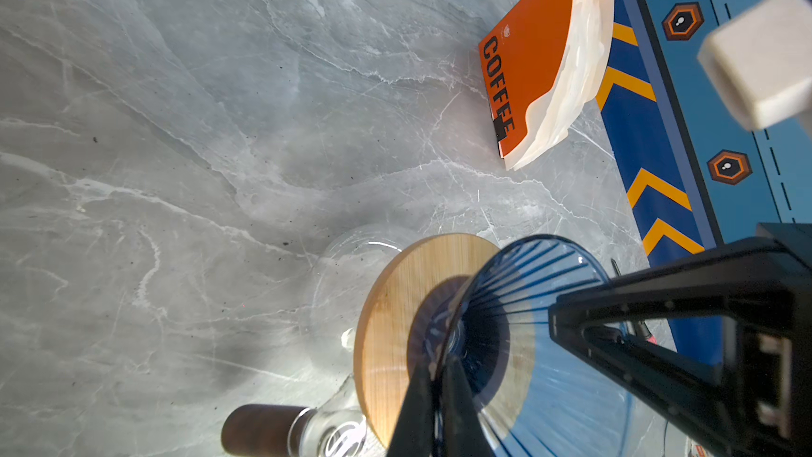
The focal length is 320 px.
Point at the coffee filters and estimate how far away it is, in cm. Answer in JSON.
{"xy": [579, 60], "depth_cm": 27.1}
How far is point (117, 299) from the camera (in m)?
0.179
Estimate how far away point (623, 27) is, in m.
0.486
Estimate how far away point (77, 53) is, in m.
0.186
